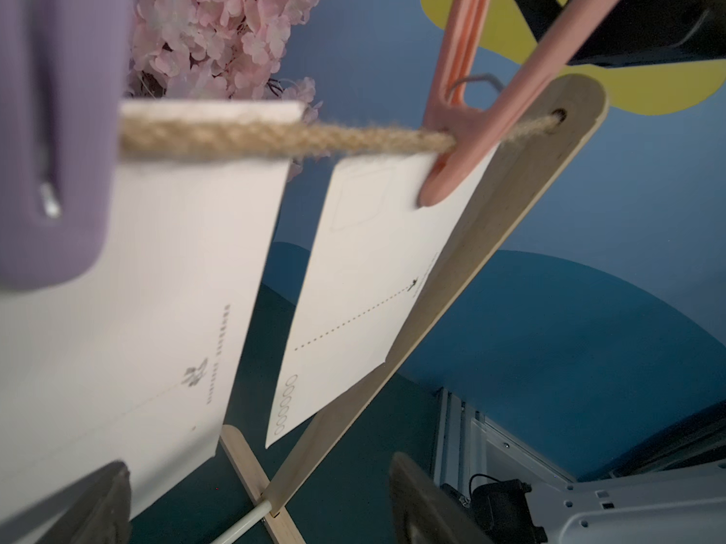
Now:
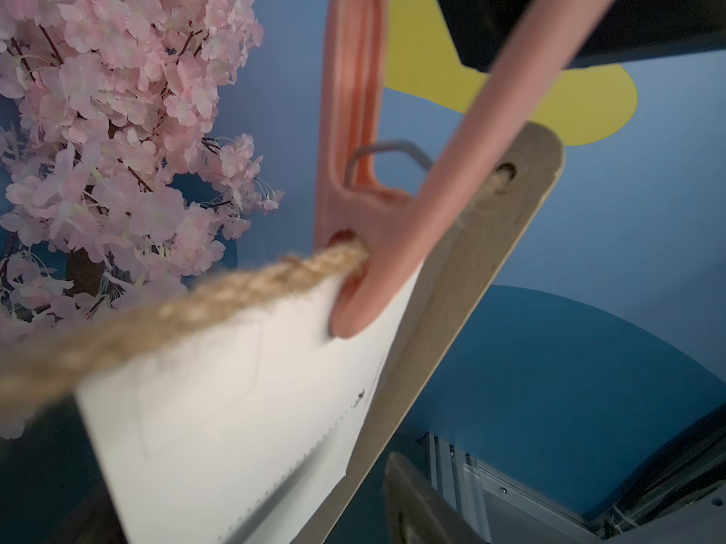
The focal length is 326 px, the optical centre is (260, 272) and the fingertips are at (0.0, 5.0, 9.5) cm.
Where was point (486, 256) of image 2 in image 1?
[529, 185]
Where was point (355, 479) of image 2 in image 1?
[387, 372]
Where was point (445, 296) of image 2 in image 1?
[490, 217]
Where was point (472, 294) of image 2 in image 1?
[512, 216]
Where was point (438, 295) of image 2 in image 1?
[484, 216]
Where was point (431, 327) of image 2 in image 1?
[474, 242]
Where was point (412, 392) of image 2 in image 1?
[448, 300]
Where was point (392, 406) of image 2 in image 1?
[429, 307]
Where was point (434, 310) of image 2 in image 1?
[479, 228]
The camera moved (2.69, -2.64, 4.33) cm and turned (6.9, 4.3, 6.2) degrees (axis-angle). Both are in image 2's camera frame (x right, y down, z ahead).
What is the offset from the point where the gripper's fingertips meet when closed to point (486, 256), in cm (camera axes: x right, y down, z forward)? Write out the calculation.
Match in image 1: (529, 185)
Lens distortion: small, but non-square pixels can throw off triangulation
Estimated depth: about 12.1 cm
Right of the camera = (x - centre x) * depth / focal length = (486 - 260) * 12.1 / 326 = 8.4 cm
Down from the camera = (y - centre y) * depth / focal length = (256 - 272) * 12.1 / 326 = -0.6 cm
From the fingertips = (right, down, depth) - fingertips = (8.4, -0.6, 12.1) - (0.0, 5.0, 9.5) = (8.4, -5.6, 2.6) cm
Between the fingers? no
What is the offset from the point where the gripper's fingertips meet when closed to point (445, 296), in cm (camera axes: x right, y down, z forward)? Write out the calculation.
Match in image 1: (490, 217)
Lens distortion: small, but non-square pixels can throw off triangulation
Estimated depth: about 13.4 cm
Right of the camera = (x - centre x) * depth / focal length = (445 - 260) * 13.4 / 326 = 7.6 cm
Down from the camera = (y - centre y) * depth / focal length = (296 - 272) * 13.4 / 326 = 1.0 cm
From the fingertips = (right, down, depth) - fingertips = (7.6, 1.0, 13.4) - (0.0, 5.0, 9.5) = (7.6, -4.0, 3.9) cm
Between the fingers? no
